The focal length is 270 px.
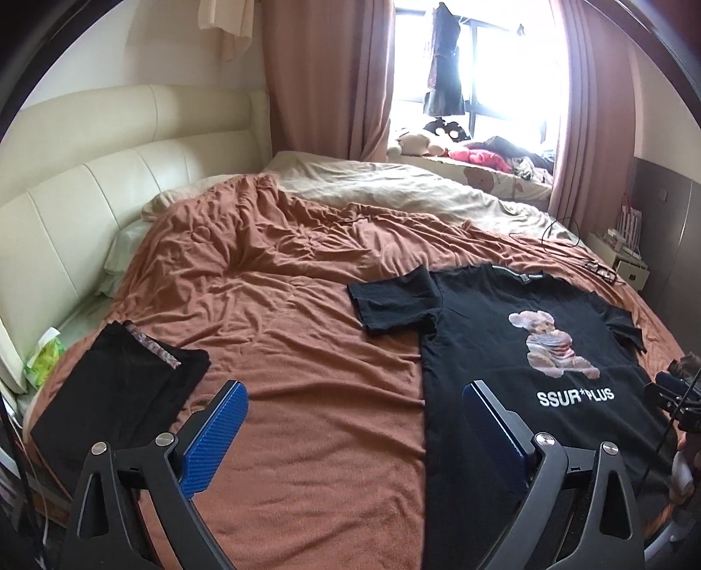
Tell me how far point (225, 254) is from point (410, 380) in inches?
20.19

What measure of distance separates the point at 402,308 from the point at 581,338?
420mm

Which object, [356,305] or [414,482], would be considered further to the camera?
[356,305]

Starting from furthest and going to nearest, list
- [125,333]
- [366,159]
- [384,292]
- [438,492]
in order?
[366,159], [384,292], [125,333], [438,492]

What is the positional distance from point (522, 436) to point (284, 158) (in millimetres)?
1373

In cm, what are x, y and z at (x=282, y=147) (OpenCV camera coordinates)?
(-40.8, -92.0, 135.1)

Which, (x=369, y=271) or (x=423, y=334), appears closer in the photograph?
(x=423, y=334)

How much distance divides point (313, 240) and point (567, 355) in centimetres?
67.0

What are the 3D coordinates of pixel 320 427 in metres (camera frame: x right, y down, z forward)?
(-0.038, 0.149, 0.302)

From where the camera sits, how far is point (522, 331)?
45.7 cm

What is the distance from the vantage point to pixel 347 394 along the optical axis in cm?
34.2

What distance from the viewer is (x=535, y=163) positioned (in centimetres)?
136.6

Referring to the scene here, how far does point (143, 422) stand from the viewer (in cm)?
24.0

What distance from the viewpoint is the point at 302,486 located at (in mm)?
238

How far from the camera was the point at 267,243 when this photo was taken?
0.692 metres

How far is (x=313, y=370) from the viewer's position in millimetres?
379

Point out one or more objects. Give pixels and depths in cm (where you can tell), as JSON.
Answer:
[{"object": "folded black garment", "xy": [114, 395]}, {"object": "brown bedspread", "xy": [285, 329], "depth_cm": 45.9}]

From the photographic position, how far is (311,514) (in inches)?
8.26
